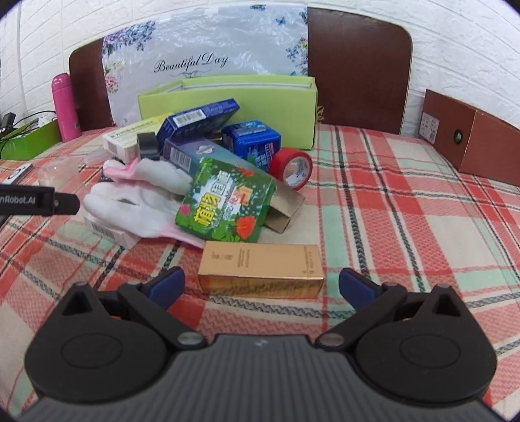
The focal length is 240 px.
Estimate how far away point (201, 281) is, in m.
0.149
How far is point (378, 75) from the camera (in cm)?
37.2
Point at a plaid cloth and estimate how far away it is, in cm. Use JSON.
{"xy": [387, 210], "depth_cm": 23.1}
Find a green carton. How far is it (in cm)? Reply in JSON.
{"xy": [224, 205], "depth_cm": 18.0}
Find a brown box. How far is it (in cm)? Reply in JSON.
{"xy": [257, 270], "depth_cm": 14.7}
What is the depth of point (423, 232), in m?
0.203
